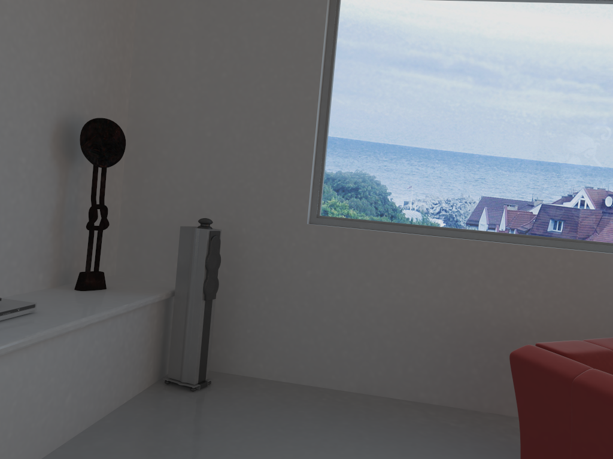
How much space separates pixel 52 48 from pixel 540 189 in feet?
11.0

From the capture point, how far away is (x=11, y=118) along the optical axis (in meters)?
2.95

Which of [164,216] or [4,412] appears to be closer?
[4,412]

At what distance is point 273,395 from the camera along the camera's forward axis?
3.68 metres

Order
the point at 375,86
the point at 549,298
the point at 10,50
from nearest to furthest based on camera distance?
the point at 10,50, the point at 549,298, the point at 375,86

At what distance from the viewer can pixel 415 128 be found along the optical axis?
3906 mm

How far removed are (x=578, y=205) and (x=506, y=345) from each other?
1105 millimetres

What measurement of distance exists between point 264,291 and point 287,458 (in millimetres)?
1437

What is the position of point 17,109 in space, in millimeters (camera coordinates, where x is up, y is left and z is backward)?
(680, 1629, -2993)

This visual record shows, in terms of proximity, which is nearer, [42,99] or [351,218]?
[42,99]

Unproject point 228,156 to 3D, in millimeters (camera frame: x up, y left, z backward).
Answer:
(551, 588, -4025)

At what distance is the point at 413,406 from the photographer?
3.73 meters

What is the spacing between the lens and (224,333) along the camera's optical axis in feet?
13.3

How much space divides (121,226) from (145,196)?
1.00 ft

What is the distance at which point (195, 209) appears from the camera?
161 inches

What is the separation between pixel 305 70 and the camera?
3909 millimetres

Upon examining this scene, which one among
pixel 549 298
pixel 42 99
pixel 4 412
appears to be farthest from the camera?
pixel 549 298

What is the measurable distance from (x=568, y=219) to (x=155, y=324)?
9.73 ft

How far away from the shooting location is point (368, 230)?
12.6 ft

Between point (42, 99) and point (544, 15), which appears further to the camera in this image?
point (544, 15)

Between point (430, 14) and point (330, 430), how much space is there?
2960mm

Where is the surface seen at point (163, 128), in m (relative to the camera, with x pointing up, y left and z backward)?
(0.78, 1.11, -4.11)

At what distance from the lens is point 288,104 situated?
3.94 metres
